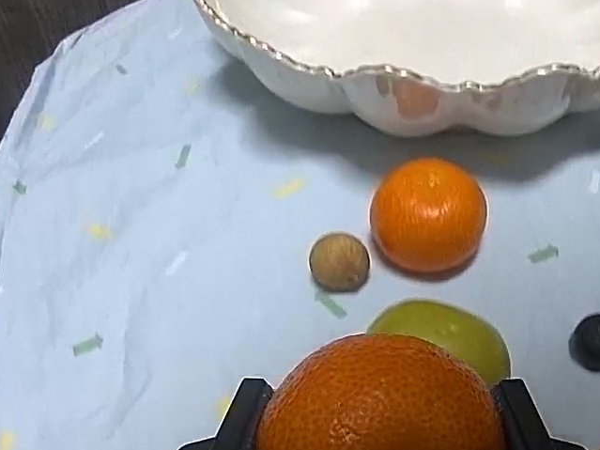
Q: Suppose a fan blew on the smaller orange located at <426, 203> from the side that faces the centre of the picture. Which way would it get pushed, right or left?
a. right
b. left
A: a
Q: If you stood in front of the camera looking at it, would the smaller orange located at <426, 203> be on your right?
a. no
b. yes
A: a
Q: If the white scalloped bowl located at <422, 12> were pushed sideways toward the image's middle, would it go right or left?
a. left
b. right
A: a
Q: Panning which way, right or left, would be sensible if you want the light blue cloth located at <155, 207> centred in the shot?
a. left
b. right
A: a
